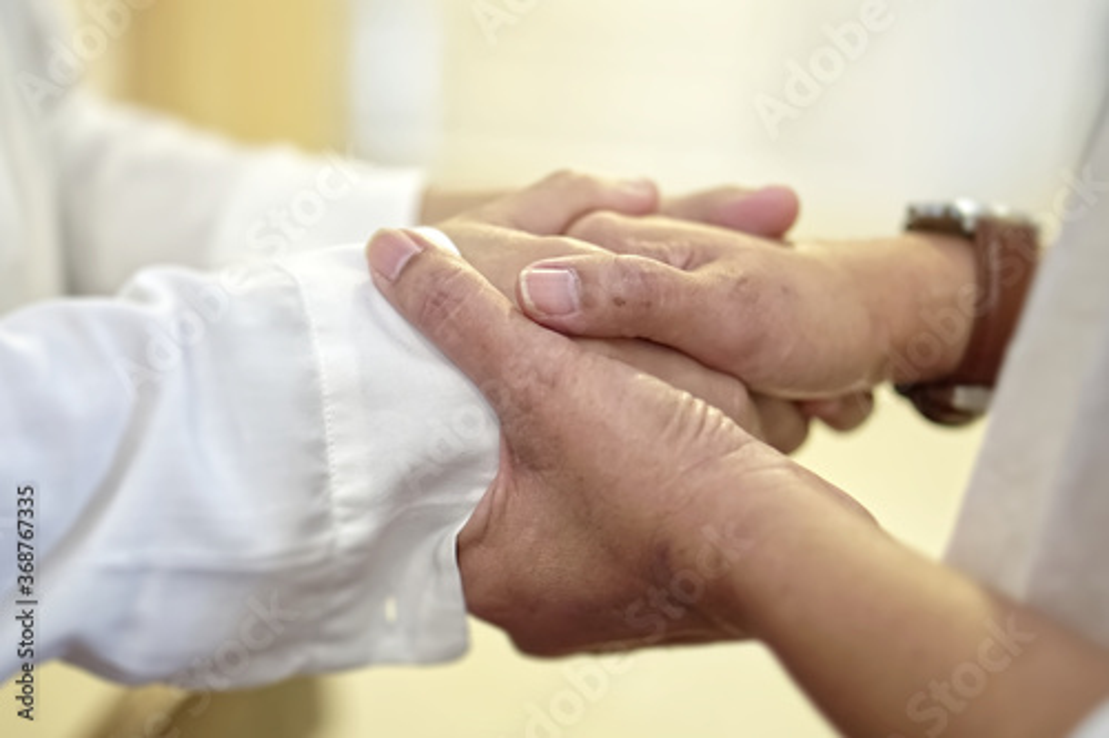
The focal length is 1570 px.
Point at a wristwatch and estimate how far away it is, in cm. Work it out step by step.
Pixel: (990, 304)
Edge pixels: (961, 424), (994, 207)
Apparent size = sqrt((994 - 961)^2 + (424 - 207)^2) = 219 px
True size: about 6.5 cm
Distance from the camera = focal length * true size / apparent size = 1570 * 6.5 / 219 = 46.6 cm
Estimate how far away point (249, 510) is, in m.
0.366
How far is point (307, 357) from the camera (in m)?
0.370
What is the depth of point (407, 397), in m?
0.371
